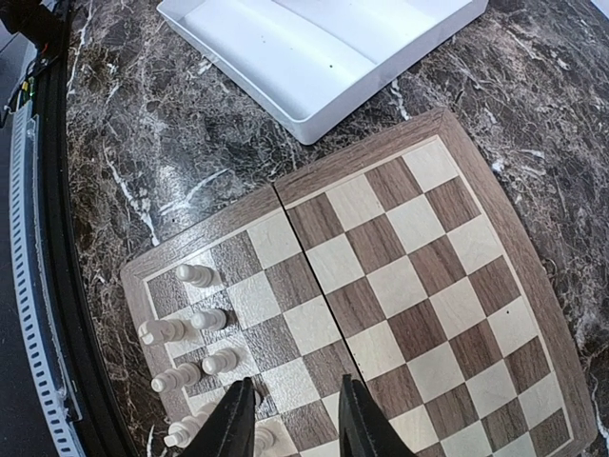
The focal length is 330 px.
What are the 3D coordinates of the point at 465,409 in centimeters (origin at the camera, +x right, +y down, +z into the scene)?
(10.8, 11.5, 16.7)

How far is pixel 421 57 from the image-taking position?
251 mm

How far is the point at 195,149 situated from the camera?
0.275m

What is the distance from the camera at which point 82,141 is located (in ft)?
1.029

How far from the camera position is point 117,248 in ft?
0.884

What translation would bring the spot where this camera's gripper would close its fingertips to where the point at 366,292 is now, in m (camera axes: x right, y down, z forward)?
(0.044, -0.013, 0.103)

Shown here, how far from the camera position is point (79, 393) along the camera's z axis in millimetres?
244

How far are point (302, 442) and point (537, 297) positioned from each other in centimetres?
18.2

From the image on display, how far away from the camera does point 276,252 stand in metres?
0.213

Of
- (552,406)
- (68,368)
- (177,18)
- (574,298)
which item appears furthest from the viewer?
(177,18)

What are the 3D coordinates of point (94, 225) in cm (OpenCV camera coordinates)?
(-19.9, -0.4, 28.1)

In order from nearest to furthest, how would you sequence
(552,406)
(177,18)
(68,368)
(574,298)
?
(552,406) < (574,298) < (68,368) < (177,18)

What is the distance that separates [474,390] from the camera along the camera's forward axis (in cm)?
16.9

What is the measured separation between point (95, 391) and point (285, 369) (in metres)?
0.199

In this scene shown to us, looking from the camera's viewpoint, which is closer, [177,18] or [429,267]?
[429,267]

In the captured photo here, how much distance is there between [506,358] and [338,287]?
0.405 ft

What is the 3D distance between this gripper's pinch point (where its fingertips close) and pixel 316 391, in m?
0.108

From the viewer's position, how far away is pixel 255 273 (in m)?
0.213

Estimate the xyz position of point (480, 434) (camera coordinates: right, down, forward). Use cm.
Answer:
(12.0, 13.3, 16.0)

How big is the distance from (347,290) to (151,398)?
189mm

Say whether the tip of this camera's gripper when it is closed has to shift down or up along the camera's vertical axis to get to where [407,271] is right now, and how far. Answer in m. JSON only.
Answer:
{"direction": "up", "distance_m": 0.025}

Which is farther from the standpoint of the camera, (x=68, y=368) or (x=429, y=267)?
(x=68, y=368)

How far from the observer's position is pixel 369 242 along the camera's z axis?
20.3 cm

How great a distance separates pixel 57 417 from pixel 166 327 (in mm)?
220

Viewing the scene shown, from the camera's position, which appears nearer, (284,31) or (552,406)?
(552,406)

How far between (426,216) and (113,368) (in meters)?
0.286

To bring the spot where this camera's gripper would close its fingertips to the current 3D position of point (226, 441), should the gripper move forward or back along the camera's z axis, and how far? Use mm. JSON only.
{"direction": "back", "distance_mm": 31}
